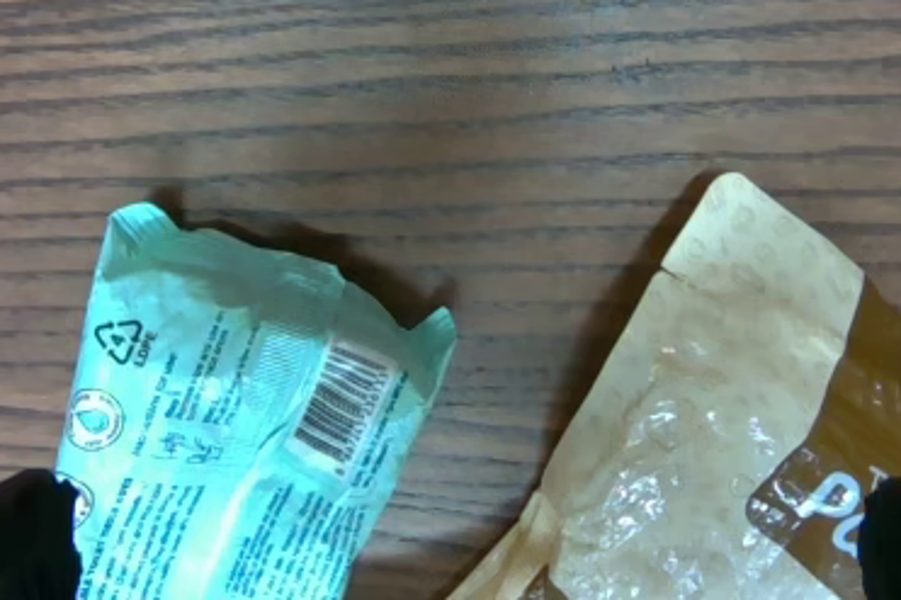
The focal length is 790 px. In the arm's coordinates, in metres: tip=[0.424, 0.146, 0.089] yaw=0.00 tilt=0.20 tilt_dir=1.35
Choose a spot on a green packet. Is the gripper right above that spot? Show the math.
Green packet: pixel (253, 385)
Where the gripper would land: (469, 284)
Gap right in the picture ≈ -0.046 m
Gap up in the picture ≈ -0.016 m
Picture right, in the arm's axes = (cos(yaw), sin(yaw)) = (cos(0.00), sin(0.00)) = (1.000, 0.000)
Picture up, in the arm's axes = (-sin(yaw), cos(yaw)) = (0.000, 1.000)
Move = gap right × picture right + gap up × picture up = -0.046 × (1.000, 0.000) + (-0.016) × (0.000, 1.000) = (-0.046, -0.016) m
Target = tip + move = (0.424, 0.146) + (-0.046, -0.016) = (0.378, 0.130) m
Distance to move = √((-0.046)² + (-0.016)²) = 0.049 m
Lined up (within 0.02 m)? 0.049 ≥ 0.02, so no
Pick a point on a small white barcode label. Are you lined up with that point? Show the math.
Small white barcode label: pixel (360, 375)
Where the gripper would land: (469, 284)
Gap right in the picture ≈ -0.023 m
Gap up in the picture ≈ -0.014 m
Picture right, in the arm's axes = (cos(yaw), sin(yaw)) = (cos(0.00), sin(0.00)) = (1.000, 0.000)
Picture up, in the arm's axes = (-sin(yaw), cos(yaw)) = (0.000, 1.000)
Move = gap right × picture right + gap up × picture up = -0.023 × (1.000, 0.000) + (-0.014) × (0.000, 1.000) = (-0.023, -0.014) m
Target = tip + move = (0.424, 0.146) + (-0.023, -0.014) = (0.401, 0.132) m
Distance to move = √((-0.023)² + (-0.014)²) = 0.027 m
Lined up (within 0.02 m)? 0.027 ≥ 0.02, so no
